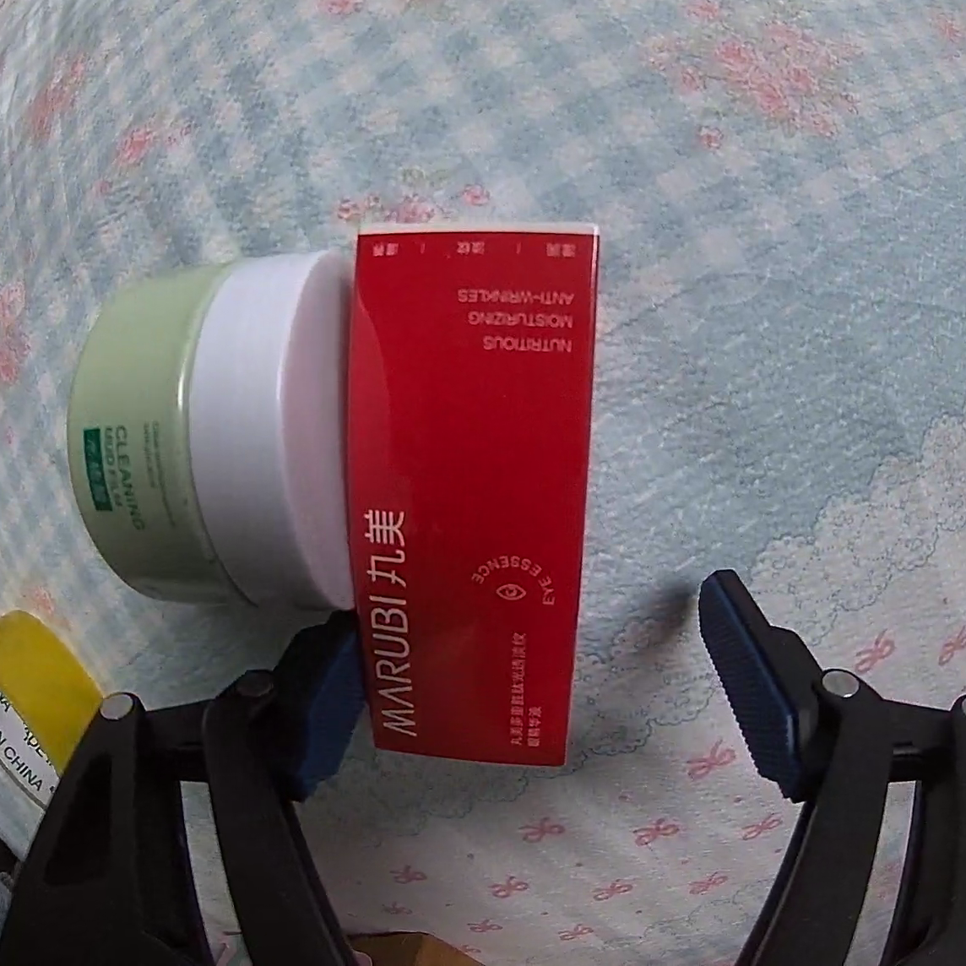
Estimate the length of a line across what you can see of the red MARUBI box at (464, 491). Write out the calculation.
Actual size ~ 3.8 cm
Edge pixels: (348, 487), (586, 496)
Apparent size = sqrt((586 - 348)**2 + (496 - 487)**2) = 238 px
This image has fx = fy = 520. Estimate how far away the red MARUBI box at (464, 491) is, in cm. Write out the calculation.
Depth = focal length * actual size / apparent size = 520 * 3.8 / 238 = 8.3 cm
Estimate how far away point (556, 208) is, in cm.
9.9
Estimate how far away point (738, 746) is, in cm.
12.0
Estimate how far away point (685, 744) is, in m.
0.120
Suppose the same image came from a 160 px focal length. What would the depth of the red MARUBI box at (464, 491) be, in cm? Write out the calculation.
Depth = focal length * actual size / apparent size = 160 * 3.8 / 238 = 2.6 cm
